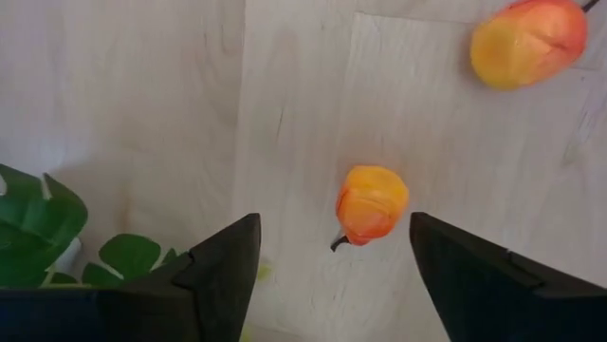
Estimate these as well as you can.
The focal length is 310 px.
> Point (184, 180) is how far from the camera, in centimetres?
Approx. 15.8 centimetres.
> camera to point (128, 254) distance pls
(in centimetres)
Approx. 14.9 centimetres.
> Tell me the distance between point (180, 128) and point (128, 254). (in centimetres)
Approx. 6.6 centimetres.
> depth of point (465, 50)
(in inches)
Approx. 4.7 inches.
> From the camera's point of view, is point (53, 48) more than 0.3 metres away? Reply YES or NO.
NO.
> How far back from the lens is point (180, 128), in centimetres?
Approx. 15.1 centimetres.
